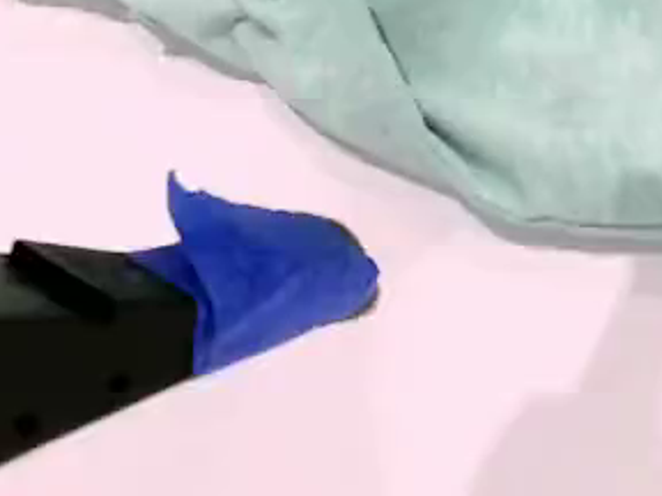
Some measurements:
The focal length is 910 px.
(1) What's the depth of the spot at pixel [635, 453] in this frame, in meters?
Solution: 0.146 meters.
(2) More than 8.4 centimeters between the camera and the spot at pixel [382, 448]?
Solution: yes
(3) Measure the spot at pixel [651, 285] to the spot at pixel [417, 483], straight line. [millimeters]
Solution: Around 59 millimeters.
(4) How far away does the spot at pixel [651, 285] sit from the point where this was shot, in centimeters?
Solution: About 15.0 centimeters from the camera.
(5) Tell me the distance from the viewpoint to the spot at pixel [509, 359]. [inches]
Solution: The camera is 6.5 inches from the spot at pixel [509, 359].
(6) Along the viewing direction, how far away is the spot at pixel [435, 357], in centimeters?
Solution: Depth: 17.5 centimeters.
